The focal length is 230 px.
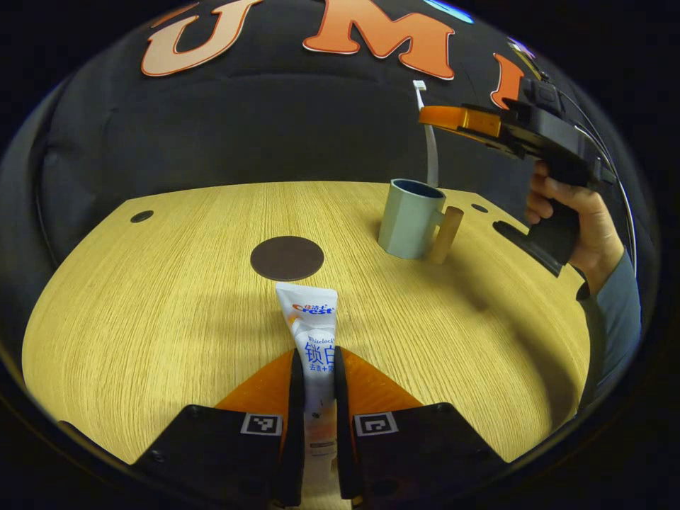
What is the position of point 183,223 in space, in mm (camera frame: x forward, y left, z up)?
(351, 294, 71)

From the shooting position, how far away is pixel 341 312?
0.231 metres

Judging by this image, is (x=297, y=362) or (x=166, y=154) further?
(x=166, y=154)

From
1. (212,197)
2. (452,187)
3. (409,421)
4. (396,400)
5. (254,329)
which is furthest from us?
(452,187)

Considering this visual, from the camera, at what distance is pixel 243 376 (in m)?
0.154

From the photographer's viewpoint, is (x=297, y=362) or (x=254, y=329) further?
(x=254, y=329)

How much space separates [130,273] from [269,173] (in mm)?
437

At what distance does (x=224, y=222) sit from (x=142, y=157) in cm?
39.9

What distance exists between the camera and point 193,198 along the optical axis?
0.448 m

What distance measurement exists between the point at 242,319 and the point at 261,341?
0.035 m

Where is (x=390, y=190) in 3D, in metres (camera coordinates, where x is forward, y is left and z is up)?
(0.302, -0.072, 0.102)

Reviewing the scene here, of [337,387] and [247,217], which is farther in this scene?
[247,217]

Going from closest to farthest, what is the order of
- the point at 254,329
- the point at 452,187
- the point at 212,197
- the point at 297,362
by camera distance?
1. the point at 297,362
2. the point at 254,329
3. the point at 212,197
4. the point at 452,187

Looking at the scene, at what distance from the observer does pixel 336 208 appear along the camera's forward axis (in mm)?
443

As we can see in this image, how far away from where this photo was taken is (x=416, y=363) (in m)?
0.183

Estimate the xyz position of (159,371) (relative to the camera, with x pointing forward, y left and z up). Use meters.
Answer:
(0.132, 0.163, -0.123)

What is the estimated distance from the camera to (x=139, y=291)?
0.667ft

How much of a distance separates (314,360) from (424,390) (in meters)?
0.120

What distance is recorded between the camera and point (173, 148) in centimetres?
40.3

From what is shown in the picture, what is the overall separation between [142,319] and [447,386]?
333mm

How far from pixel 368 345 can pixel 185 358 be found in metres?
0.177

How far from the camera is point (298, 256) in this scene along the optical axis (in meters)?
0.301

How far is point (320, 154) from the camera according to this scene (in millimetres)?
532
